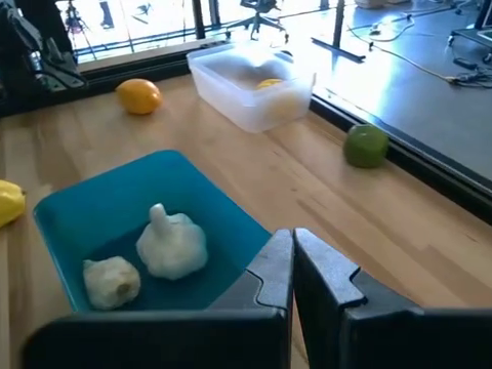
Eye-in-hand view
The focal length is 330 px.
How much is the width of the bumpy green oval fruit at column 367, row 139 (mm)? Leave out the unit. 49
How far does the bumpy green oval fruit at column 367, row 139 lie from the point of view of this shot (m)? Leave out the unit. 0.380
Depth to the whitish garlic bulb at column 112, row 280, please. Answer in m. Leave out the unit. 0.238
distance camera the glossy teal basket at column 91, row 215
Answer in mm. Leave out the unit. 291
